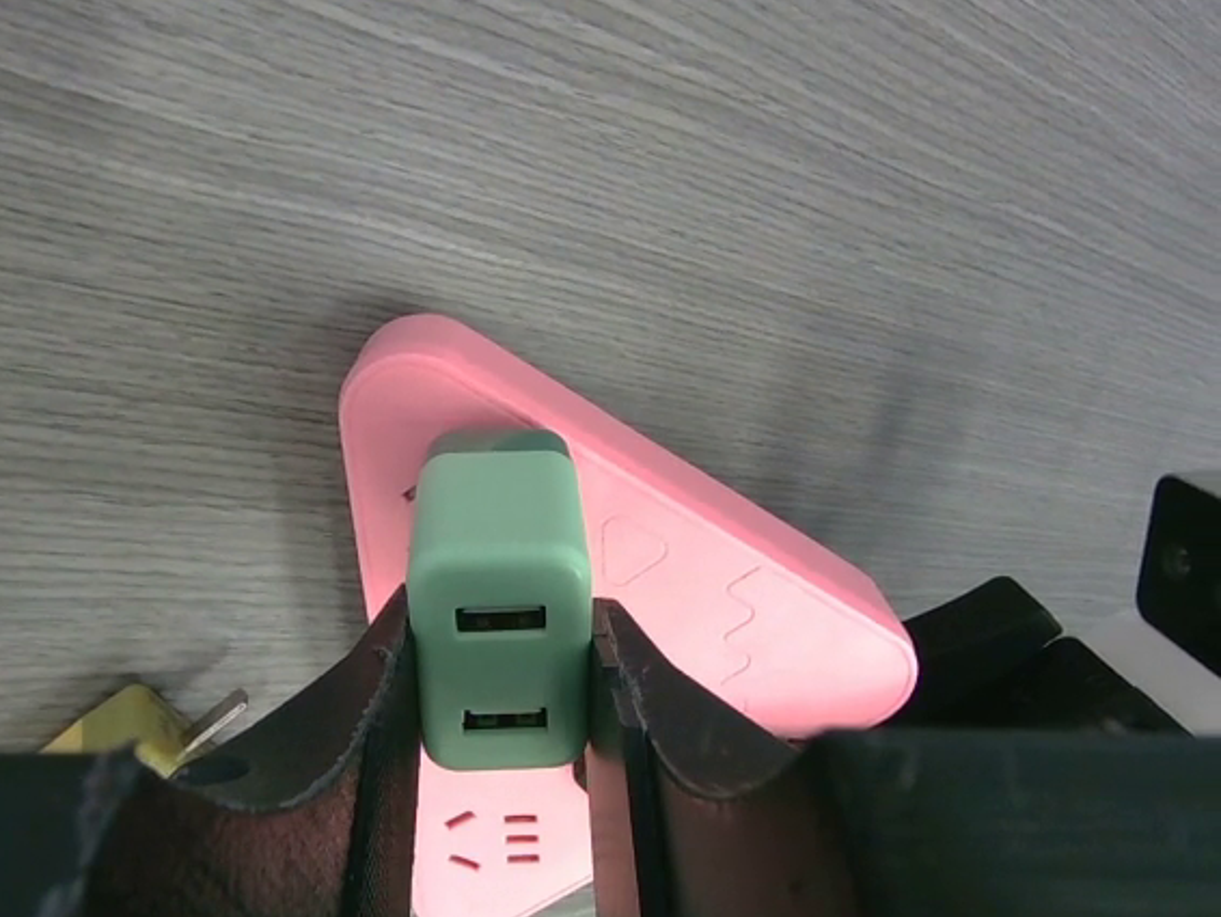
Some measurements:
Query: Find the depth of the green plug.
Result: Roughly 115 millimetres.
Query: How long do you think the green plug is?
Result: I make the green plug about 53 millimetres.
Query: I'm about to grab the green plug. How wide is it?
Result: Roughly 25 millimetres.
